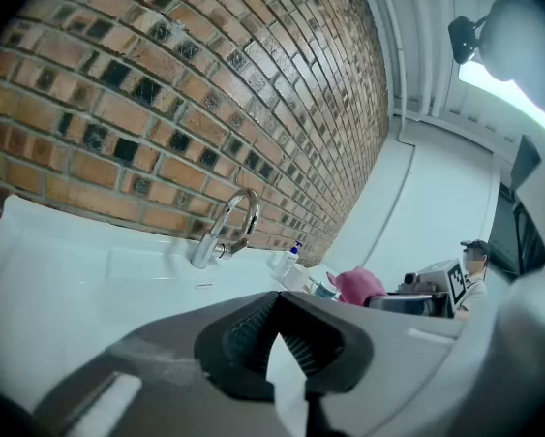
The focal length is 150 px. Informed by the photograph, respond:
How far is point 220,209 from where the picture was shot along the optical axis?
42.9 centimetres

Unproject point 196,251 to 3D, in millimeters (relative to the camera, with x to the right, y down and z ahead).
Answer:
(-208, 91, 367)

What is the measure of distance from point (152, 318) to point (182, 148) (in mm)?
359

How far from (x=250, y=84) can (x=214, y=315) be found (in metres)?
0.457

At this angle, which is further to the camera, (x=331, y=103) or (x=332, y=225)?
(x=332, y=225)

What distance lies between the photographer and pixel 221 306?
3.00 inches

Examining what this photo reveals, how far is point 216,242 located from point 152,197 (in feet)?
0.643

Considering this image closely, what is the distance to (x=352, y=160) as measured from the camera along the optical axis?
901mm

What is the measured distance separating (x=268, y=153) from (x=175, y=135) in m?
0.275

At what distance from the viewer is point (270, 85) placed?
326 mm

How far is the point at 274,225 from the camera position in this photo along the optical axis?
649 millimetres

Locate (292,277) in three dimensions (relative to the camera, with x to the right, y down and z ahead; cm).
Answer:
(8.0, 23.3, 55.0)

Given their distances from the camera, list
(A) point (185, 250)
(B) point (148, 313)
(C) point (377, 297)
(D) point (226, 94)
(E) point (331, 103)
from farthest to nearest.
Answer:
(E) point (331, 103) → (A) point (185, 250) → (D) point (226, 94) → (B) point (148, 313) → (C) point (377, 297)

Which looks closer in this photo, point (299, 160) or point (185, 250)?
point (185, 250)

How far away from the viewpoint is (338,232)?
1.423 meters

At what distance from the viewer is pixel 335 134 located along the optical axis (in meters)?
0.633

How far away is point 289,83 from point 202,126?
308mm

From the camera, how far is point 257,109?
1.128 feet

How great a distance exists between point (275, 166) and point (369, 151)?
1098mm

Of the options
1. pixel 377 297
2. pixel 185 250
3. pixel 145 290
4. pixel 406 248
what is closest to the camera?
pixel 377 297

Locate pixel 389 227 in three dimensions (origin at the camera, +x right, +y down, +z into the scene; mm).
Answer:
(1131, 88, 1193)

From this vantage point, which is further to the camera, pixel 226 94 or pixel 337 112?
pixel 337 112

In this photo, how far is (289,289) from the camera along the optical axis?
549mm
